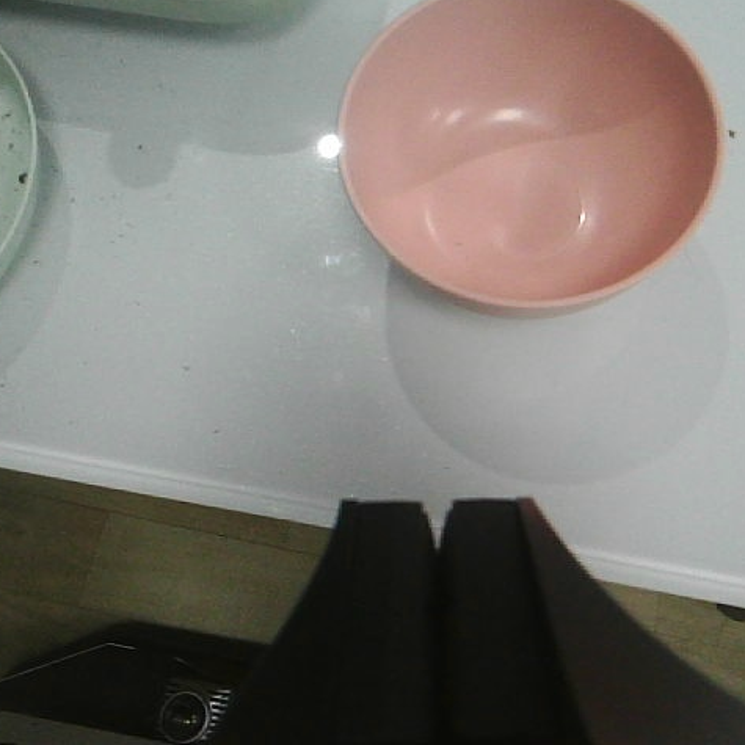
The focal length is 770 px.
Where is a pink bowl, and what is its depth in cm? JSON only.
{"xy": [530, 134], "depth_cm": 33.1}
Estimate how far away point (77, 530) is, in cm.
104.8
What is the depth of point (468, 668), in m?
0.078
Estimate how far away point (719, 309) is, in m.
0.312
